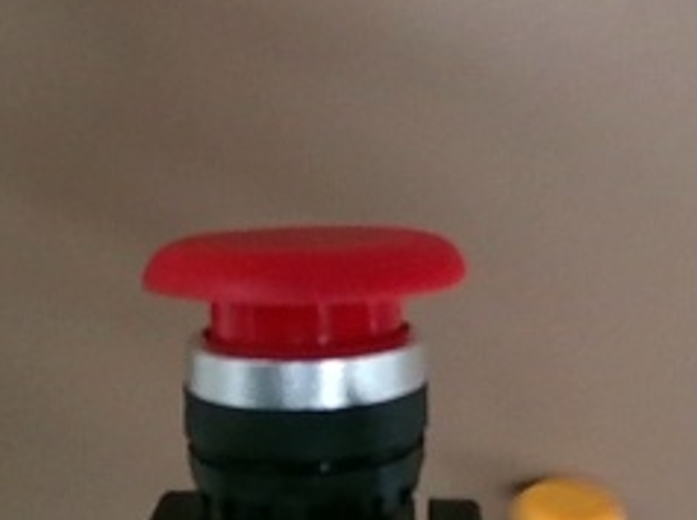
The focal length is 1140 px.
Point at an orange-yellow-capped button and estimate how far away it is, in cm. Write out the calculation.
Position in the image: (560, 515)
Edge pixels: (510, 515), (624, 515)
Size in the image = 624 - 510 = 114 px
Physical size ≈ 4.4 cm
Distance = focal length * physical size / size in the image = 1140 * 4.4 / 114 = 44.0 cm
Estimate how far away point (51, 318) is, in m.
0.427
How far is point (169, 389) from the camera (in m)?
0.436
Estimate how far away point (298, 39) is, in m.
0.406
